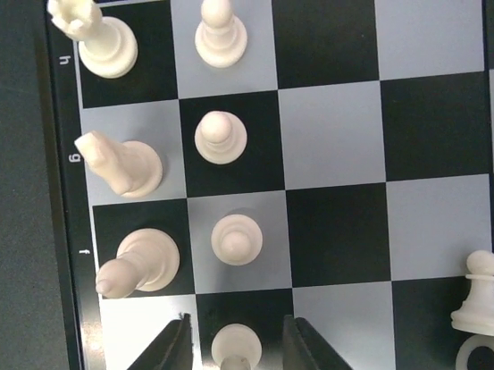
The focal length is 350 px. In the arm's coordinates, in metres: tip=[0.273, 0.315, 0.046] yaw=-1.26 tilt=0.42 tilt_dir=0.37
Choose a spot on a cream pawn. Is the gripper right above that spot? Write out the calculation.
Cream pawn: pixel (232, 358)
Where the gripper would land: (239, 316)
Offset right in the picture: about -0.002 m
Offset up in the picture: about -0.008 m
Picture right, in the arm's axes = (cos(yaw), sin(yaw)) = (cos(-1.26), sin(-1.26)) = (0.306, -0.952)
Picture up, in the arm's axes = (-sin(yaw), cos(yaw)) = (0.952, 0.306)
Move = offset right * picture right + offset up * picture up = -0.002 * (0.306, -0.952) + (-0.008) * (0.952, 0.306) = (-0.008, -0.001) m
Goal = tip + move = (0.273, 0.315) + (-0.008, -0.001) = (0.265, 0.314) m
Distance to move = sqrt((-0.008)^2 + (-0.001)^2) = 0.008 m
Lined up (within 0.02 m)? 0.008 < 0.02, so yes
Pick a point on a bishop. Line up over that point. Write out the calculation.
Bishop: pixel (138, 264)
Where the gripper would land: (239, 316)
Offset right in the picture: about -0.026 m
Offset up in the picture: about 0.021 m
Picture right, in the arm's axes = (cos(yaw), sin(yaw)) = (cos(-1.26), sin(-1.26)) = (0.306, -0.952)
Picture up, in the arm's axes = (-sin(yaw), cos(yaw)) = (0.952, 0.306)
Move = offset right * picture right + offset up * picture up = -0.026 * (0.306, -0.952) + 0.021 * (0.952, 0.306) = (0.012, 0.031) m
Goal = tip + move = (0.273, 0.315) + (0.012, 0.031) = (0.285, 0.346) m
Distance to move = sqrt(0.012^2 + 0.031^2) = 0.033 m
Lined up to begin with (within 0.02 m)? 0.033 >= 0.02, so no
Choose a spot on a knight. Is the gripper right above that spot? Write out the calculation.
Knight: pixel (120, 165)
Where the gripper would land: (239, 316)
Offset right in the picture: about -0.029 m
Offset up in the picture: about 0.046 m
Picture right, in the arm's axes = (cos(yaw), sin(yaw)) = (cos(-1.26), sin(-1.26)) = (0.306, -0.952)
Picture up, in the arm's axes = (-sin(yaw), cos(yaw)) = (0.952, 0.306)
Move = offset right * picture right + offset up * picture up = -0.029 * (0.306, -0.952) + 0.046 * (0.952, 0.306) = (0.035, 0.042) m
Goal = tip + move = (0.273, 0.315) + (0.035, 0.042) = (0.308, 0.357) m
Distance to move = sqrt(0.035^2 + 0.042^2) = 0.055 m
Lined up (within 0.02 m)? 0.055 >= 0.02, so no
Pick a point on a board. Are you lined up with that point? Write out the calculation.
Board: pixel (330, 125)
Where the gripper would land: (239, 316)
Offset right in the picture: about 0.029 m
Offset up in the picture: about 0.060 m
Picture right, in the arm's axes = (cos(yaw), sin(yaw)) = (cos(-1.26), sin(-1.26)) = (0.306, -0.952)
Picture up, in the arm's axes = (-sin(yaw), cos(yaw)) = (0.952, 0.306)
Move = offset right * picture right + offset up * picture up = 0.029 * (0.306, -0.952) + 0.060 * (0.952, 0.306) = (0.066, -0.009) m
Goal = tip + move = (0.273, 0.315) + (0.066, -0.009) = (0.339, 0.306) m
Distance to move = sqrt(0.066^2 + (-0.009)^2) = 0.067 m
Lined up (within 0.02 m)? 0.067 >= 0.02, so no
